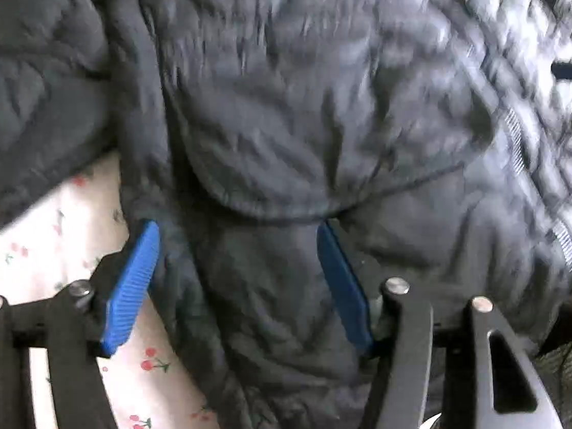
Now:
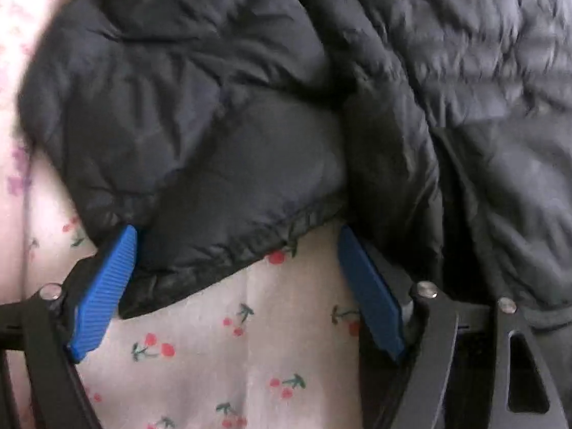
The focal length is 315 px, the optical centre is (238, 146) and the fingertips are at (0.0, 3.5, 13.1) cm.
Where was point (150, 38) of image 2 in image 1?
[5, 50]
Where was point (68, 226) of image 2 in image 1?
out of view
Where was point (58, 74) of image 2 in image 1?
out of view
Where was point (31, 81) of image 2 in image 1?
out of view
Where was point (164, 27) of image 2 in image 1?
[12, 41]
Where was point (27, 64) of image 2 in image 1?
out of view
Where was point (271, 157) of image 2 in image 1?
[65, 117]
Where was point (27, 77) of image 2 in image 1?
out of view
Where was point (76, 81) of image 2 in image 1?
out of view
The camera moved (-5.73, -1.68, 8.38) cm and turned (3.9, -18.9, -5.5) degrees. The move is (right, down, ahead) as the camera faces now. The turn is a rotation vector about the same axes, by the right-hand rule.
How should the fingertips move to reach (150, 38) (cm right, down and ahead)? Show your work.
Same point in image 1: (5, 50)
Lens distortion: too large to triangulate
Depth ≈ 13.9 cm
Right of the camera ≈ -4.2 cm
Down from the camera ≈ -5.1 cm
Offset = (right, down, depth) - fingertips = (-4.2, -5.1, 13.9) - (0.0, 3.5, 13.1) = (-4.2, -8.6, 0.8) cm
Would the fingertips close on that exact spot? no
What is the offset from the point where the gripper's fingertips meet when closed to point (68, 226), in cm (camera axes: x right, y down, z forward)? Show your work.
Same point in image 1: out of view, so can't triangulate
Depth ≈ 13.6 cm
Right of the camera ≈ -8.4 cm
Down from the camera ≈ 4.0 cm
Offset = (right, down, depth) - fingertips = (-8.4, 4.0, 13.6) - (0.0, 3.5, 13.1) = (-8.4, 0.5, 0.5) cm
Would the fingertips close on that exact spot? no
